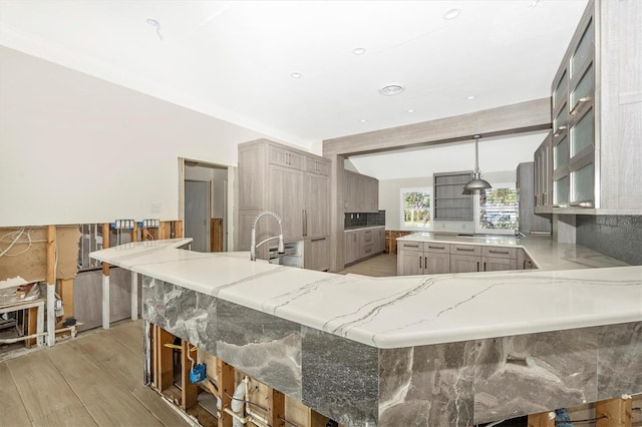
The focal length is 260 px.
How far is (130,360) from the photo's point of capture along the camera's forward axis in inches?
92.0

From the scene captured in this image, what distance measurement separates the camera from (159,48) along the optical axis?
8.20 ft

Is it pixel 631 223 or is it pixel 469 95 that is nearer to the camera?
pixel 631 223

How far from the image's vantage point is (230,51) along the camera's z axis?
2.49 m

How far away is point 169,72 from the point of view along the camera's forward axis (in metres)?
2.96

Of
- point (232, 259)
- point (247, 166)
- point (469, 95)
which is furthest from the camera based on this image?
point (247, 166)

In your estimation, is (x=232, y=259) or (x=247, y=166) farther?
(x=247, y=166)

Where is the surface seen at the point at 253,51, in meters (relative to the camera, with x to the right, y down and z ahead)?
(-0.63, -1.52, 2.48)

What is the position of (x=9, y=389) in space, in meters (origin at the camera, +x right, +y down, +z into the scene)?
(-2.29, 1.29, 1.95)

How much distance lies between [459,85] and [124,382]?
4.30 metres

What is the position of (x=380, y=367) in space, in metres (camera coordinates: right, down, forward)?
(0.17, 0.45, 0.77)

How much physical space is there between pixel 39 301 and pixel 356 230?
5.34m

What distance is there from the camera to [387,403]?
0.78 meters

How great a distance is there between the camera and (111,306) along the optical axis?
313 cm

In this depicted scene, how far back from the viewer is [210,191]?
5070 mm

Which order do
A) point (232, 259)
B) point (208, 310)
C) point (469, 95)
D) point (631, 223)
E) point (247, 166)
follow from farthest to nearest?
point (247, 166)
point (469, 95)
point (631, 223)
point (232, 259)
point (208, 310)

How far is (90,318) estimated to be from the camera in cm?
299

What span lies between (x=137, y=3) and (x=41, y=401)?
289 centimetres

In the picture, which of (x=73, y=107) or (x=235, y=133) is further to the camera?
(x=235, y=133)

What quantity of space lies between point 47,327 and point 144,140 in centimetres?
218

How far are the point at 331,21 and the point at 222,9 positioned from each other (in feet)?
2.69

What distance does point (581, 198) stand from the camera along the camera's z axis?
173 cm

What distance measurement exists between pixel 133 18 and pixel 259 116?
2.21 meters
